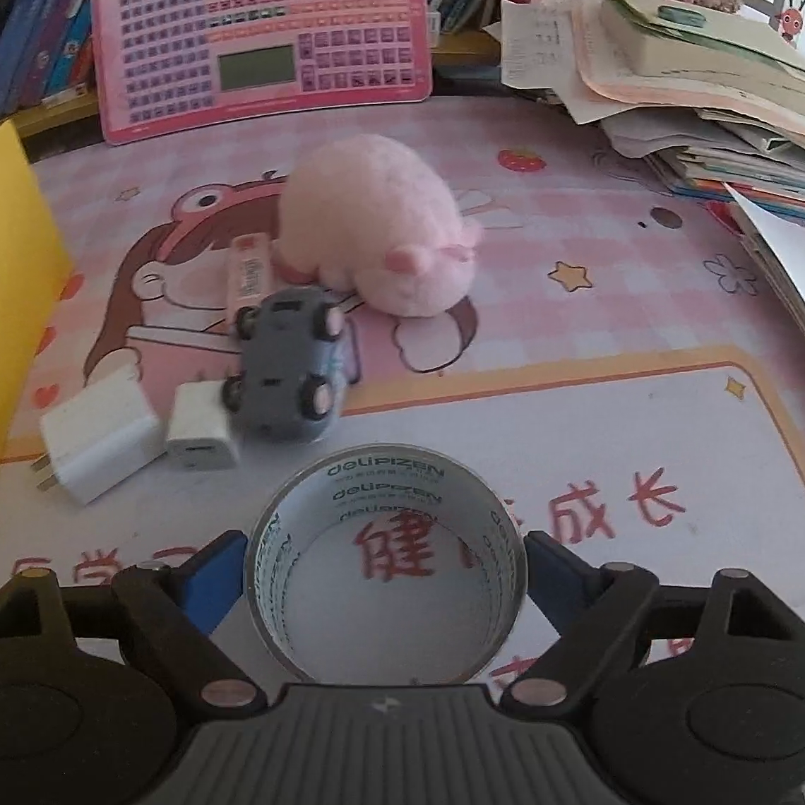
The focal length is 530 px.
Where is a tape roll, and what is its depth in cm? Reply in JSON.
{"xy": [387, 564], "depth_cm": 19.3}
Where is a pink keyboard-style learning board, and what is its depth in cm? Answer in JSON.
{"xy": [203, 32], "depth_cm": 37.0}
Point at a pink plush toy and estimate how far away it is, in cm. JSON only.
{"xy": [367, 220], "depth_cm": 22.1}
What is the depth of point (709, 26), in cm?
27.2
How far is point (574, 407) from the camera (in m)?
0.231
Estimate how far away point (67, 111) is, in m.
0.417
